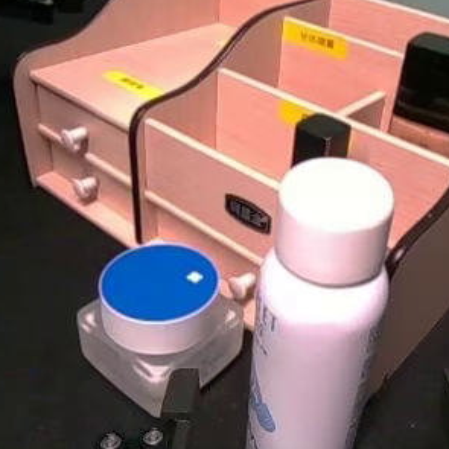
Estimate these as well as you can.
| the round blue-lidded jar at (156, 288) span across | 0.049 m |
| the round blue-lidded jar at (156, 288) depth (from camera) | 0.268 m |
